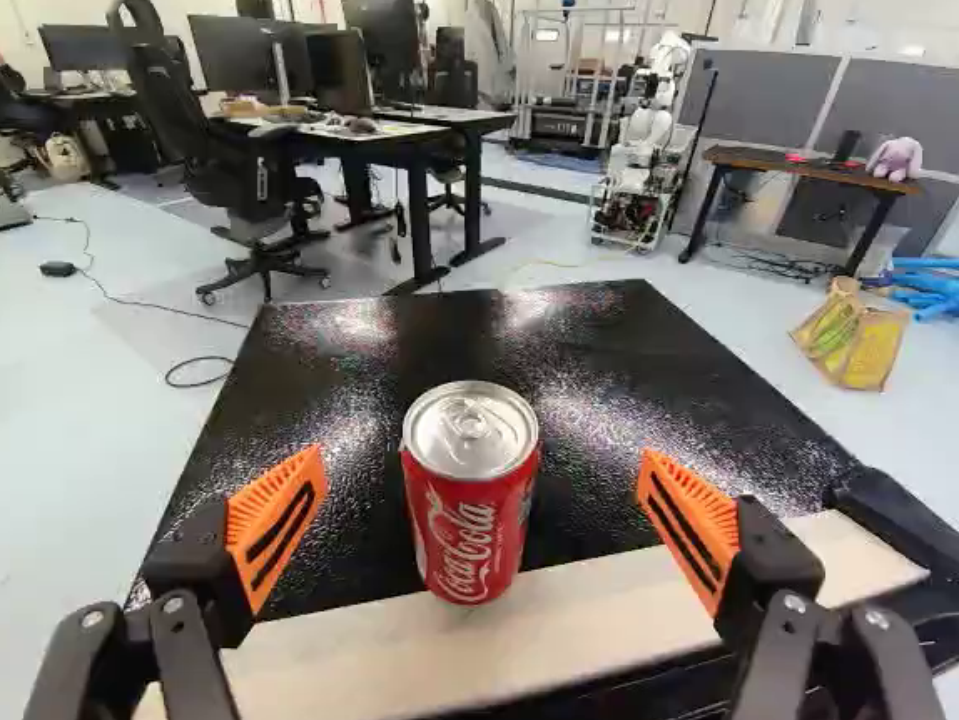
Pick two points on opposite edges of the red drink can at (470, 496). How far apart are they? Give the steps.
Physical size ~ 10.8 cm
Endpoints: (470, 381), (470, 603)
Size in pixels = 603 - 381 = 222 px
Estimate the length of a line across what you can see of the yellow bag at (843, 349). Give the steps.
Physical size ~ 31.3 cm
Endpoints: (827, 376), (869, 307)
Size in pixels = sqrt((869 - 827)**2 + (376 - 307)**2) = 81 px
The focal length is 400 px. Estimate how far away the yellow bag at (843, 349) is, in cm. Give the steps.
Distance from the camera = focal length * physical size / size in pixels = 400 * 31.3 / 81 = 154.6 cm
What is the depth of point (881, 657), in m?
0.090
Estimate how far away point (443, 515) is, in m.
0.154
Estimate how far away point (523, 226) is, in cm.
318.8
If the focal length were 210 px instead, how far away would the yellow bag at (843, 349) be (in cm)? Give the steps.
Distance from the camera = focal length * physical size / size in pixels = 210 * 31.3 / 81 = 81.1 cm
